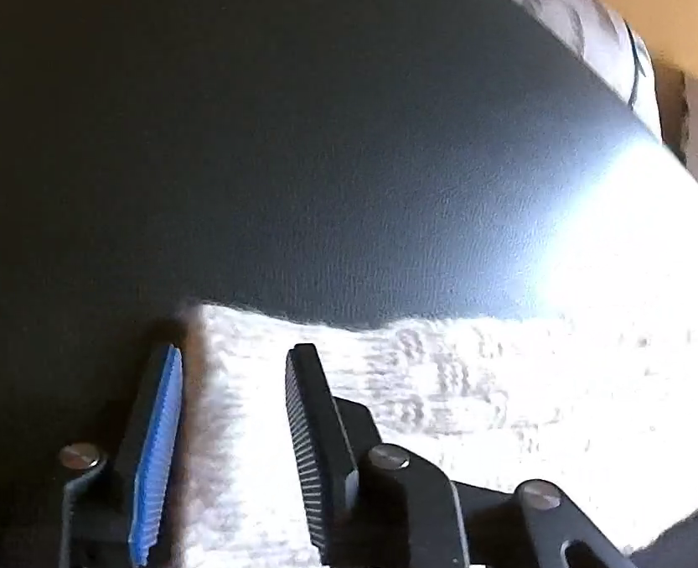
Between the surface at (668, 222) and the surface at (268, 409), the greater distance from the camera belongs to the surface at (668, 222).
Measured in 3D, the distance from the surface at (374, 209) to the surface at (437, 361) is 7 cm.
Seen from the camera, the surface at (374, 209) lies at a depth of 21 cm.
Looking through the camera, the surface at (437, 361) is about 19 cm away.
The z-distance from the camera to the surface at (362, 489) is 9 cm.
